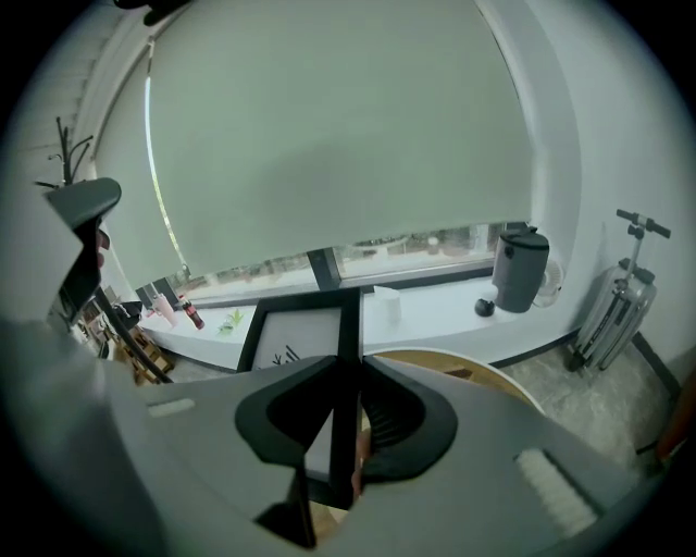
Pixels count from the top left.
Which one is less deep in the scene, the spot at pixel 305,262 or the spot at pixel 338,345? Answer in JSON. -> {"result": "spot at pixel 338,345"}
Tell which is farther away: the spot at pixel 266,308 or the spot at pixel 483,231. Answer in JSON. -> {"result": "spot at pixel 483,231"}
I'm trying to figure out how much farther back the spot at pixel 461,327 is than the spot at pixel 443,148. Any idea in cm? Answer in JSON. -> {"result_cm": 10.0}
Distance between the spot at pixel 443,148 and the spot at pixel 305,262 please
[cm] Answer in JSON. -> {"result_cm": 80.8}
